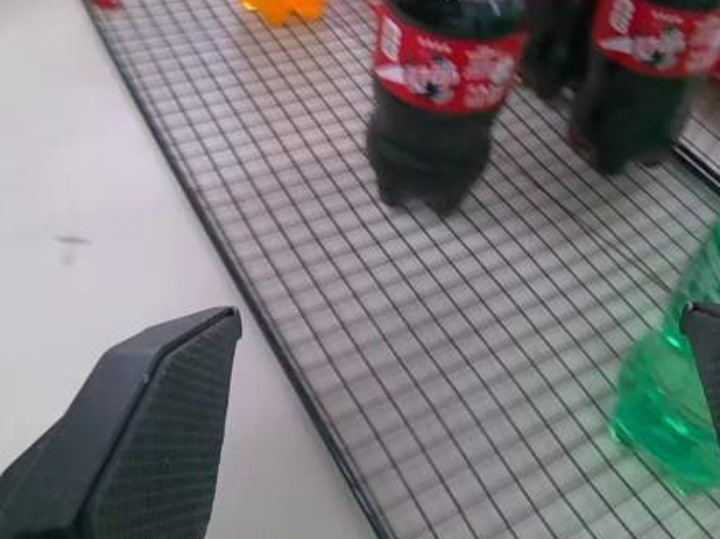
The camera depth at the surface at (339, 38) is 0.418 m.
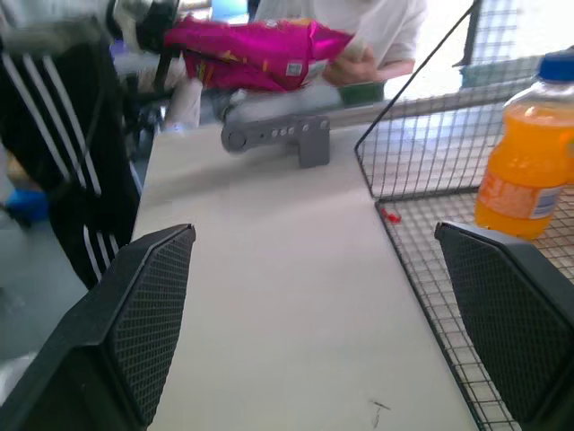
The camera depth at the surface at (111, 350) is 0.056 m.
